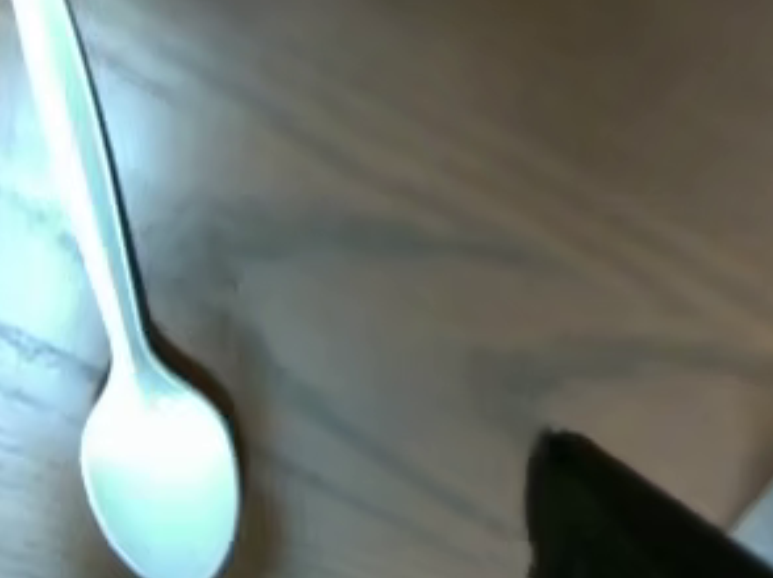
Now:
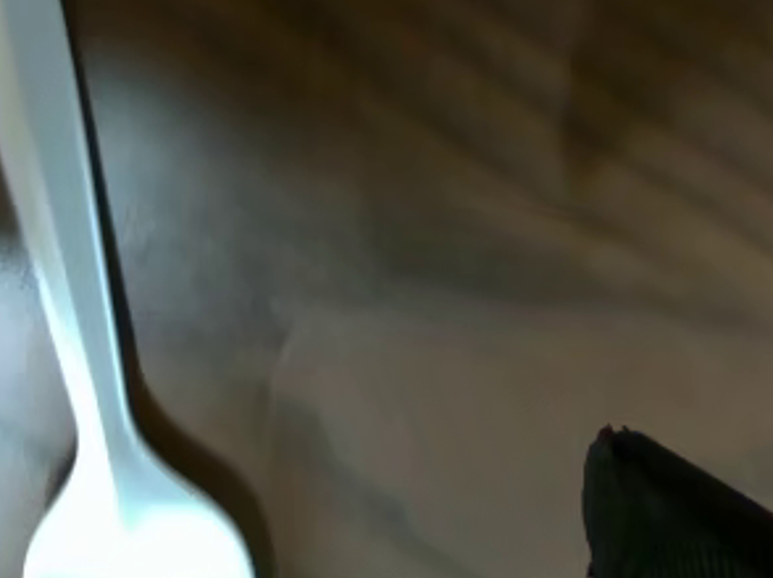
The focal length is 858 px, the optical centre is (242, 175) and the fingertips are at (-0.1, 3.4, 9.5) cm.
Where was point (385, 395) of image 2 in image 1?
[304, 315]
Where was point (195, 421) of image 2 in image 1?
[184, 338]
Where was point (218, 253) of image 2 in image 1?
[190, 228]
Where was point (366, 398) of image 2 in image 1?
[292, 318]
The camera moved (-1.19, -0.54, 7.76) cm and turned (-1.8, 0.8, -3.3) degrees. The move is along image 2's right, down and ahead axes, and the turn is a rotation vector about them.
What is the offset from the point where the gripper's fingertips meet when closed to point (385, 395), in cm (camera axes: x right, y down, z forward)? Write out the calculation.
In image 1: (304, 315)
Lens distortion: small
Without the rotation = (304, 315) rotated by (1.8, -0.8, 3.3) degrees = (284, 290)
Parallax in y = 290 - 395 = -105 px
Pixels from centre = 290 - 175 = 115 px
Depth = (focal length * move down - pixels from centre * move ahead) / parallax = (858 * (-0.54) - 115 * 7.76) / (-105) = (-463.32 - 892.4) / (-105) = -1355.72 / (-105) = 12.9 cm
Right of the camera = (x - centre x) * depth / focal length = (385 - 242) * 12.9 / 858 = 2.1 cm
Down from the camera = (y - centre y) * depth / focal length = (395 - 175) * 12.9 / 858 = 3.3 cm
Offset = (right, down, depth) - fingertips = (2.1, 3.3, 12.9) - (-0.1, 3.4, 9.5) = (2.2, -0.1, 3.4) cm
Between the fingers? no
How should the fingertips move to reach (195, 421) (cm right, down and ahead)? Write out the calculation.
In image 1: (184, 338)
Lens distortion: small
Without the rotation = (184, 338) rotated by (1.8, -0.8, 3.3) degrees = (164, 306)
Parallax in y = 306 - 421 = -115 px
Pixels from centre = 306 - 175 = 131 px
Depth = (focal length * move down - pixels from centre * move ahead) / parallax = (858 * (-0.54) - 131 * 7.76) / (-115) = (-463.32 - 1016.56) / (-115) = -1479.88 / (-115) = 12.9 cm
Right of the camera = (x - centre x) * depth / focal length = (195 - 242) * 12.9 / 858 = -0.7 cm
Down from the camera = (y - centre y) * depth / focal length = (421 - 175) * 12.9 / 858 = 3.7 cm
Offset = (right, down, depth) - fingertips = (-0.7, 3.7, 12.9) - (-0.1, 3.4, 9.5) = (-0.6, 0.3, 3.4) cm
Between the fingers? no
